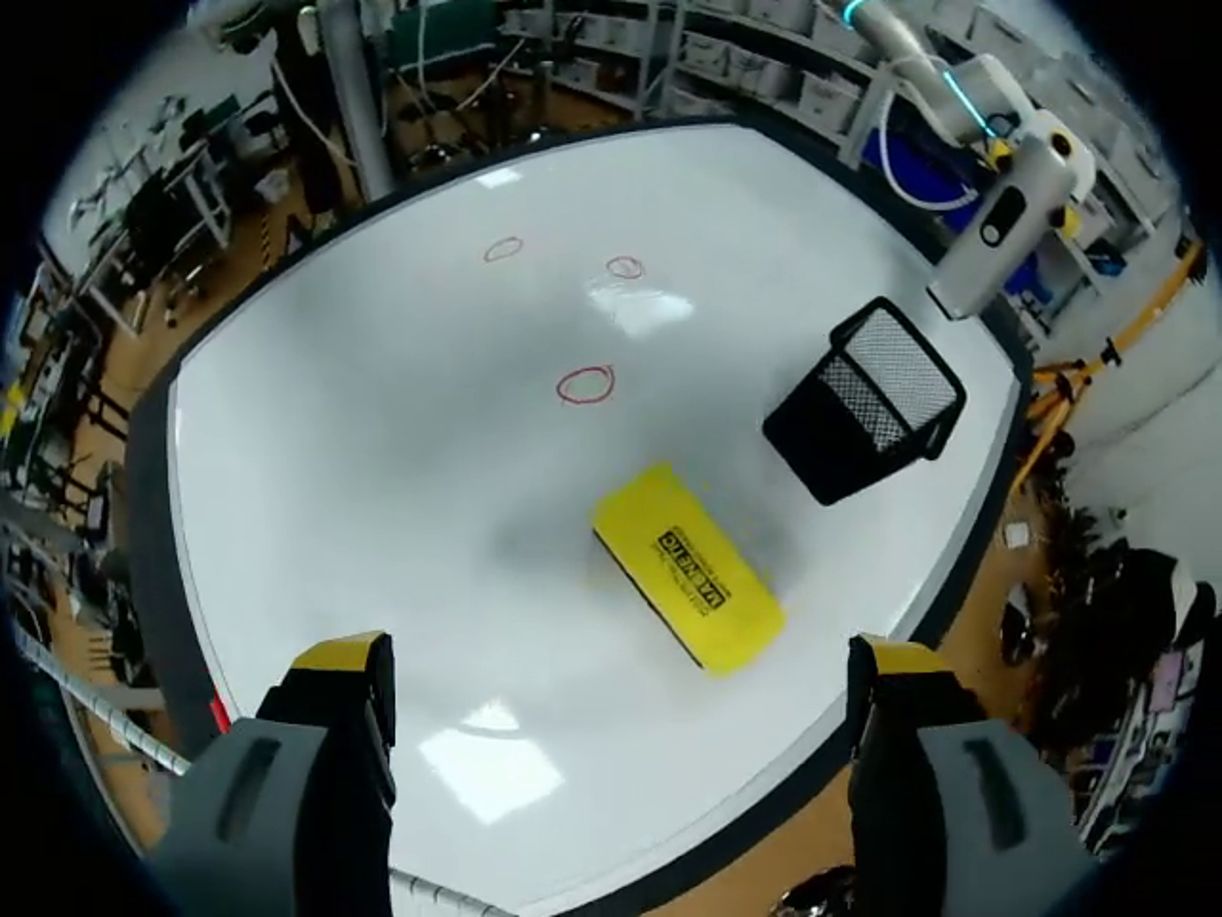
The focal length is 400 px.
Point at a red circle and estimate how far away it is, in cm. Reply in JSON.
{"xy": [604, 371], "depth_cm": 25.6}
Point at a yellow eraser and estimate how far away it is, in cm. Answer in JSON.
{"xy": [652, 524], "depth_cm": 19.8}
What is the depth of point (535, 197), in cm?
32.5
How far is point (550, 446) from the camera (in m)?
0.234
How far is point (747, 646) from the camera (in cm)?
18.1
